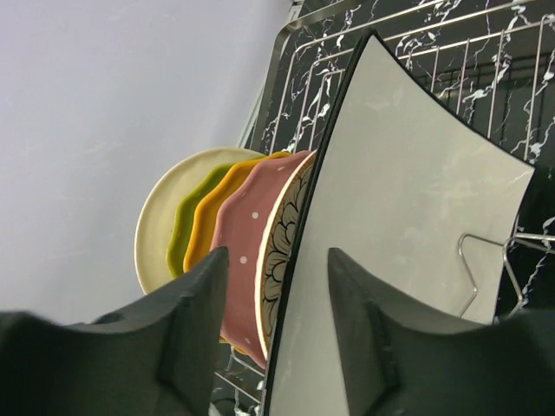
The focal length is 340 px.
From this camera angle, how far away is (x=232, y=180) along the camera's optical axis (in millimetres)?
296

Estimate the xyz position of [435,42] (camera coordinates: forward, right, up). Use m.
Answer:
(0.387, 0.178, 0.195)

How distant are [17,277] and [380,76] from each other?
581 millimetres

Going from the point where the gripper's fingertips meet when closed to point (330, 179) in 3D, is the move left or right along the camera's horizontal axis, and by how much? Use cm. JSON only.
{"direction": "right", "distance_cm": 2.5}

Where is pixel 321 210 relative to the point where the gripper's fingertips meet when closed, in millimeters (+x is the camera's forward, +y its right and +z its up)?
(9, 21, 20)

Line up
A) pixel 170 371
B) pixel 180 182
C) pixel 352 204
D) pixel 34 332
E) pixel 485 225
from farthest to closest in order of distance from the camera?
pixel 180 182
pixel 485 225
pixel 352 204
pixel 170 371
pixel 34 332

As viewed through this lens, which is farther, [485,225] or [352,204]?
[485,225]

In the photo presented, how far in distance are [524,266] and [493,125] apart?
137mm

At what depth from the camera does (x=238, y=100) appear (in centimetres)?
64.3

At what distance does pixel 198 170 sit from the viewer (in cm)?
33.8

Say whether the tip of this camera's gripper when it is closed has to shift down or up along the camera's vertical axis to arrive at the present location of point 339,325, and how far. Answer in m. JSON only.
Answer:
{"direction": "down", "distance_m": 0.020}

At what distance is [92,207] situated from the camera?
0.538m

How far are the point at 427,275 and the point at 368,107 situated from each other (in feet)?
0.364

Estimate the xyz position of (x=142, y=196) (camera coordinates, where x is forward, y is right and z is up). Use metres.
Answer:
(0.587, -0.240, 0.027)

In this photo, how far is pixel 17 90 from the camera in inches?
16.86

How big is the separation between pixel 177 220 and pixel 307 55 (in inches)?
14.21

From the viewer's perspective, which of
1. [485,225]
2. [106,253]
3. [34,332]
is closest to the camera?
[34,332]

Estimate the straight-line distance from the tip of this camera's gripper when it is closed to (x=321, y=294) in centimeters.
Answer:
3.1

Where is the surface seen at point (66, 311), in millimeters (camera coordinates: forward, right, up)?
(569, -364, -169)

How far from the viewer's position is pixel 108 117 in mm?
508

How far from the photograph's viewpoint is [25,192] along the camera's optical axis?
47.2 cm

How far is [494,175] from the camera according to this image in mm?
238

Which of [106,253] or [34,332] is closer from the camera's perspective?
[34,332]

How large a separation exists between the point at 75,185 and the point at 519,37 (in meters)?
0.588

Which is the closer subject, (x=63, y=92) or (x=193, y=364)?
(x=193, y=364)

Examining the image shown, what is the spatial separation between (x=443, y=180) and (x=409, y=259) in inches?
2.16

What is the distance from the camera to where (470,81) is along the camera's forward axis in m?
0.351
